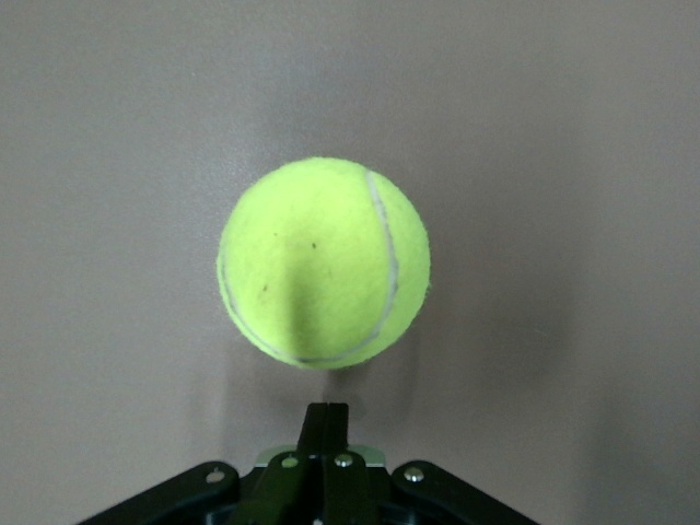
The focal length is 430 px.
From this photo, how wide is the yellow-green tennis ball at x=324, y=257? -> 5.9cm
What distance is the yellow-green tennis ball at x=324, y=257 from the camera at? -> 10.6cm
